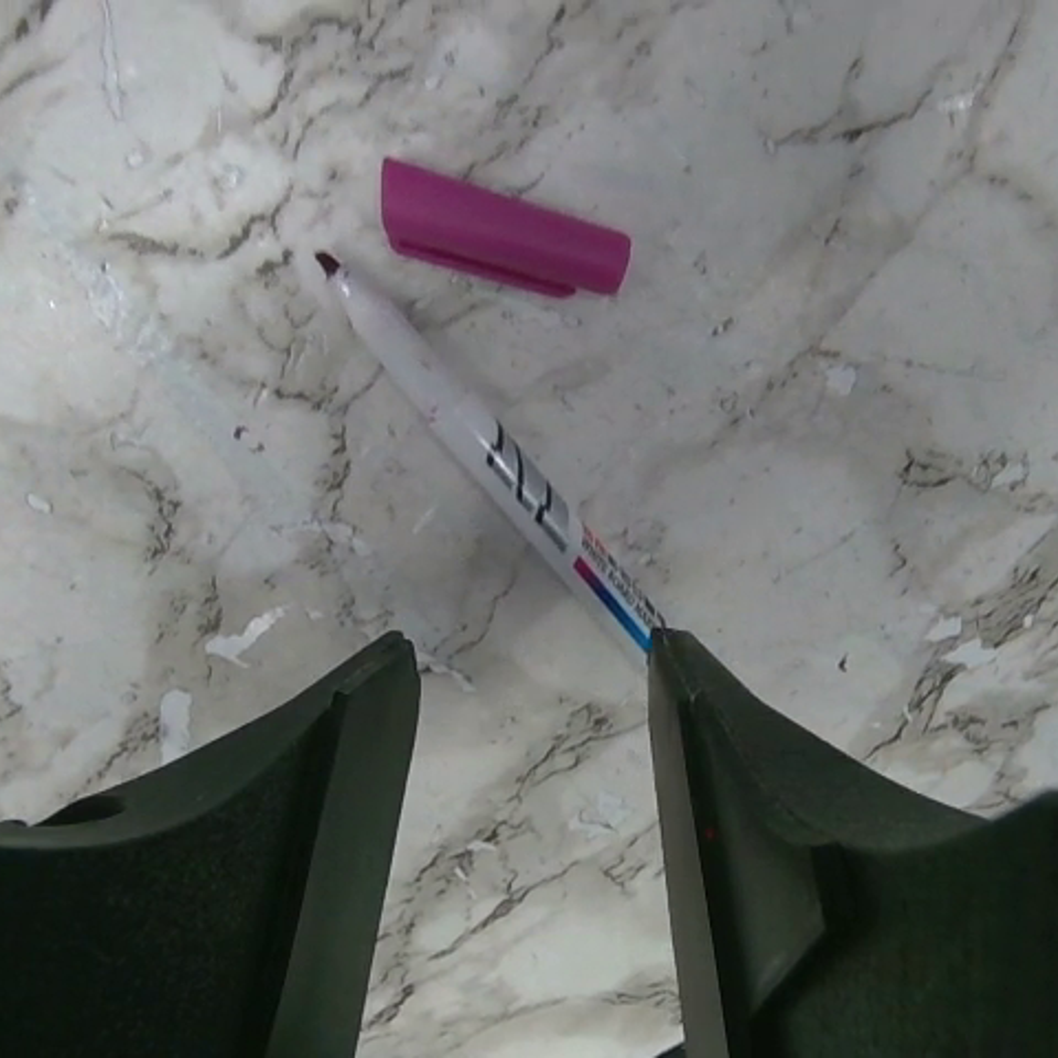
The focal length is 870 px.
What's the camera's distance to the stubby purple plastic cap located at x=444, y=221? 13.7 centimeters
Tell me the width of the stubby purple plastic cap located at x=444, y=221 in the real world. 1.4 centimeters
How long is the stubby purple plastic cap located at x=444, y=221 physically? 4.1 centimeters
